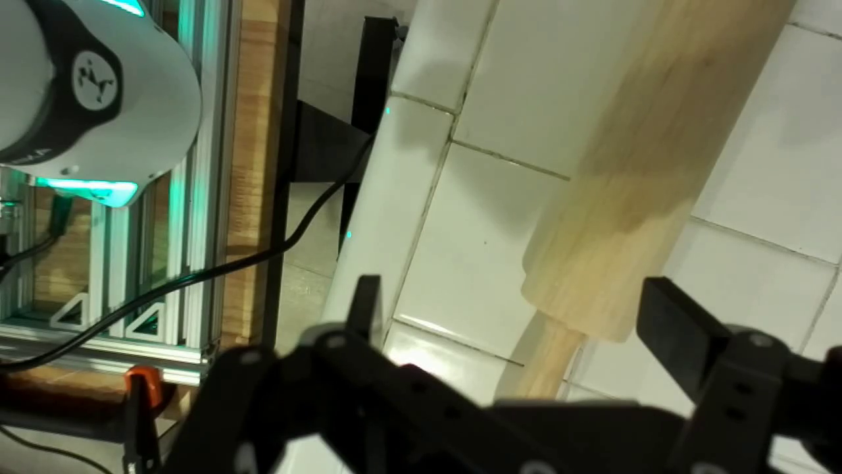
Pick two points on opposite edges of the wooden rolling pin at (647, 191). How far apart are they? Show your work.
Physical size ≈ 5.3 cm
Opposite edges: (581, 158), (690, 213)
Apparent size = √((690 − 581)² + (213 − 158)²) = 122 px
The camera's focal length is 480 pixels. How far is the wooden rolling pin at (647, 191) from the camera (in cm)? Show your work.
Depth = focal length × physical size ÷ apparent size = 480 × 5.3 ÷ 122 = 20.9 cm
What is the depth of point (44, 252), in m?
0.43
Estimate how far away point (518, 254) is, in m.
0.28
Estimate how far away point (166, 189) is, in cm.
41.3
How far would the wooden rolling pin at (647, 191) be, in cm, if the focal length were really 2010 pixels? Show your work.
Depth = focal length × physical size ÷ apparent size = 2010 × 5.3 ÷ 122 = 87.3 cm
